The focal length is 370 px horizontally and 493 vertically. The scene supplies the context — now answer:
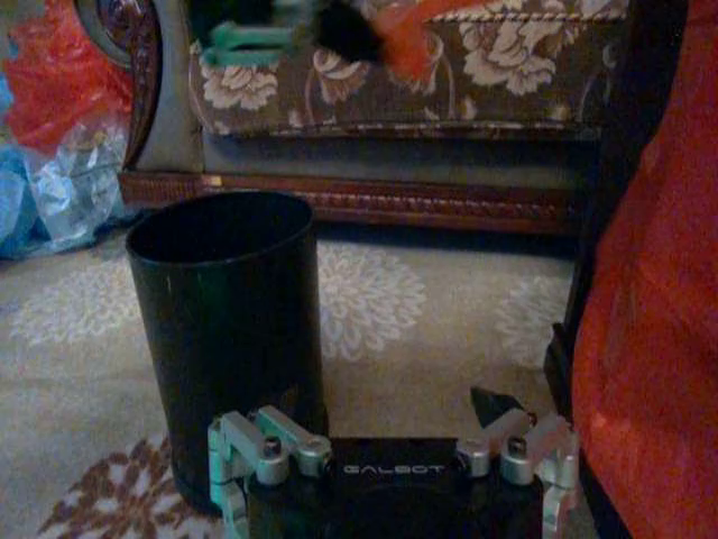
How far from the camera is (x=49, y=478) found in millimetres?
496

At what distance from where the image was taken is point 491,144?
0.874m

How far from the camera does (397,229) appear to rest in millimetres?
1137

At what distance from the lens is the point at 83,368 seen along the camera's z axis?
2.192 ft

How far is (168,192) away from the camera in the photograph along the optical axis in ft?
3.407

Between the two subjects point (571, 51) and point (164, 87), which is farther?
point (164, 87)

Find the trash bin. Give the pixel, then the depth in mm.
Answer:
(227, 338), 384 mm

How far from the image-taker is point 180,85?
0.942 m

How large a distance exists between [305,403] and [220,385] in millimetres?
117

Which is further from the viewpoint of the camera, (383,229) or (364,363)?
(383,229)

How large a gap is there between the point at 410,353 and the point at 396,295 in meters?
0.173

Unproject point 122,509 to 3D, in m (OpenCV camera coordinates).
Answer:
(-0.308, 0.224, 0.462)

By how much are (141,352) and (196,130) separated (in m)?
0.489

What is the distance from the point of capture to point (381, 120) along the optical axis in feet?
2.670

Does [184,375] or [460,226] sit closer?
[184,375]

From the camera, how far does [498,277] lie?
2.975 feet

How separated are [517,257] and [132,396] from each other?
2.986ft

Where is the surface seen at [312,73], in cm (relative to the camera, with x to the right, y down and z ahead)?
(-11.4, -34.1, 81.7)
